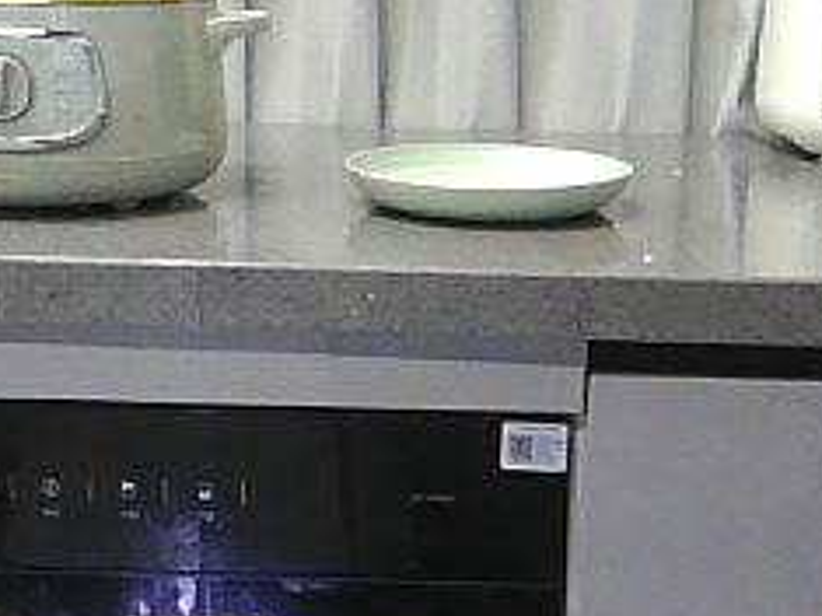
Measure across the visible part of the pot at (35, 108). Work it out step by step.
Real size ≈ 12.3 cm
Endpoints: (34, 205), (38, 2)
Size in pixels = √((38 − 34)² + (205 − 2)²) = 203 px
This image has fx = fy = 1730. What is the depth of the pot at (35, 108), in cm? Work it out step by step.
Distance from the camera = focal length × real size ÷ size in pixels = 1730 × 12.3 ÷ 203 = 104.8 cm
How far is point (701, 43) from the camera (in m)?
1.616
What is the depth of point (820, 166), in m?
1.458
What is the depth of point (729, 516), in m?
1.078
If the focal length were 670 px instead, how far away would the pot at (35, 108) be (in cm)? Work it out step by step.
Distance from the camera = focal length × real size ÷ size in pixels = 670 × 12.3 ÷ 203 = 40.6 cm
